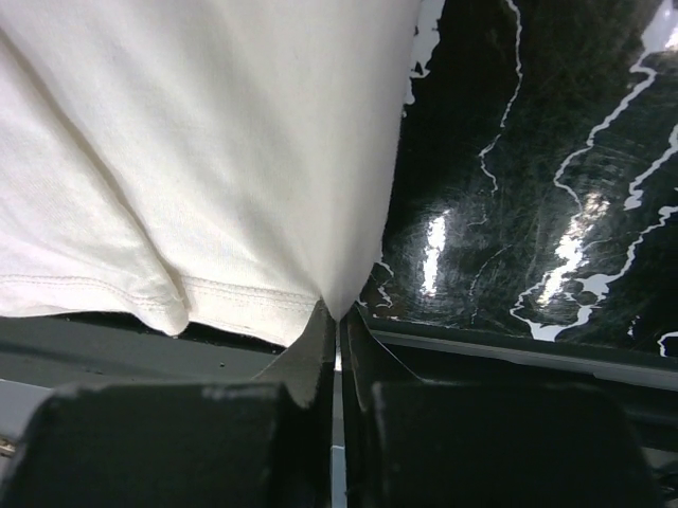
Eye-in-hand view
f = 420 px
Query: Quick one: the point at (433, 93) or the point at (30, 334), which is farther out from the camera? Format: JSON
Result: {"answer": "point at (30, 334)"}
Query: How distant is the point at (496, 26) from the point at (350, 379) in cm? Format: JSON
Result: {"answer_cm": 7.1}
Query: Is it the case that the point at (557, 214) lies farther from the camera than the point at (654, 121)? Format: JSON
Result: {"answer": true}
